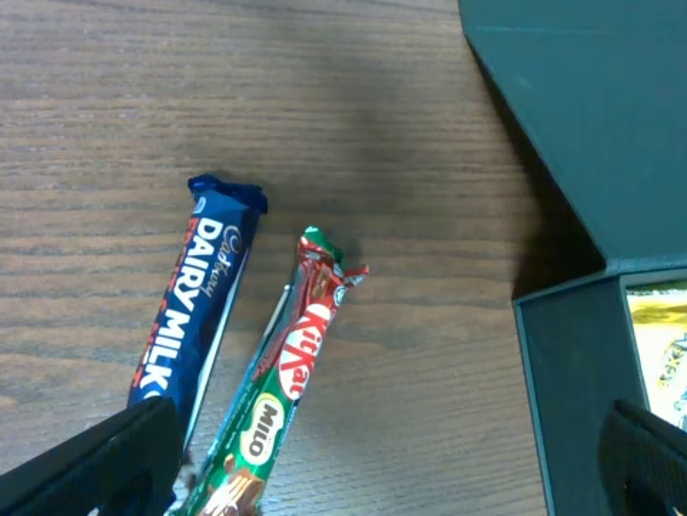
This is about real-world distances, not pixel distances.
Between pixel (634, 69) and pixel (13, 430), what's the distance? About 36.9 cm.
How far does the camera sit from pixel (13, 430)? Pixel (13, 430) sits about 20.7 cm away.
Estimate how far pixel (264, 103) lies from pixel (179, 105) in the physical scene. 4.2 cm
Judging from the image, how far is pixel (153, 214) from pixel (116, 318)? About 5.2 cm.
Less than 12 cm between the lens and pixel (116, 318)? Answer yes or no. no
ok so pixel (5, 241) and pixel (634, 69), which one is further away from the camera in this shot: I think pixel (634, 69).
